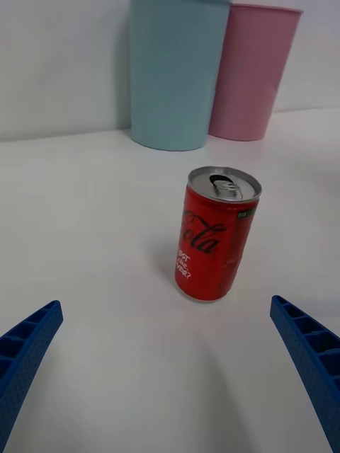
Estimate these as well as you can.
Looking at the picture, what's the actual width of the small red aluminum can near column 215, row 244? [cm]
The small red aluminum can near column 215, row 244 is roughly 4.9 cm across.
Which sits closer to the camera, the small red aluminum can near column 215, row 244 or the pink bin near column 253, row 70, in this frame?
Of the small red aluminum can near column 215, row 244 and the pink bin near column 253, row 70, the one in front from the camera's view is the small red aluminum can.
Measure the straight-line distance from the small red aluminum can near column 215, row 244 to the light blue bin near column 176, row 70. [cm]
The light blue bin near column 176, row 70 lies at a distance from the small red aluminum can near column 215, row 244 of about 34.5 cm.
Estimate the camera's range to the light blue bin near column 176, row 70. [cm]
The light blue bin near column 176, row 70 sits 42.8 cm from the camera.
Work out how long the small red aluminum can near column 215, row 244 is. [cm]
In real life, the small red aluminum can near column 215, row 244 is about 11.1 cm long.
